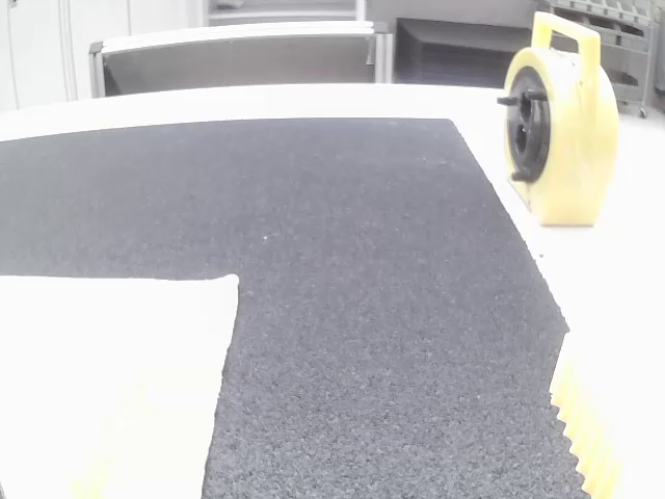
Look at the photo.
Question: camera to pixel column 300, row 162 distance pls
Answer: Roughly 27.5 inches.

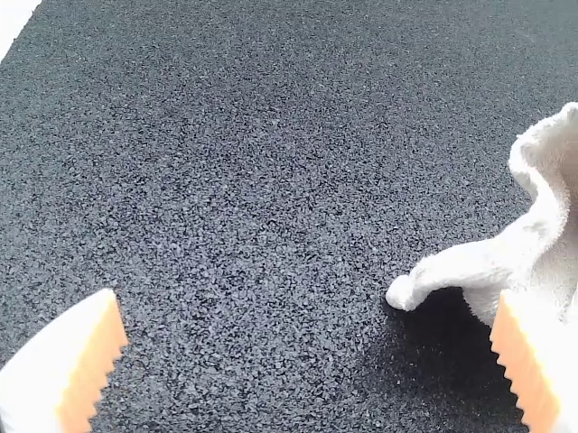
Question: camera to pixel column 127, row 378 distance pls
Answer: Roughly 6.2 inches.

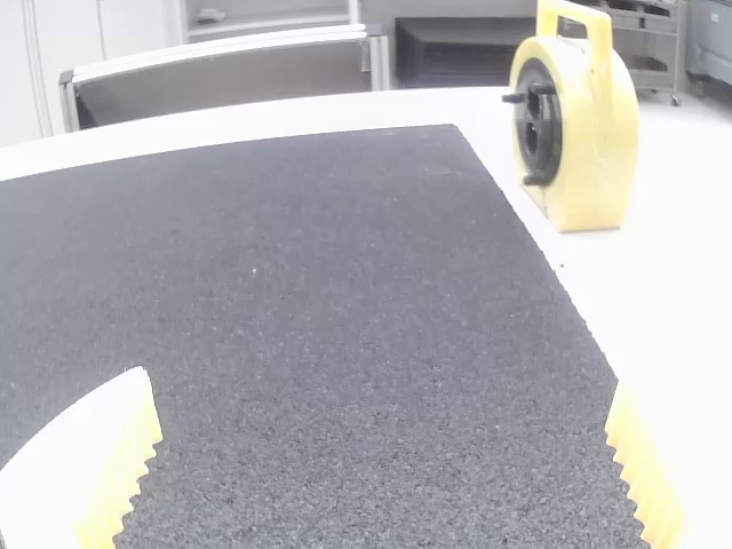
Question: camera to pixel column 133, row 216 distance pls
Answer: Roughly 25.5 inches.

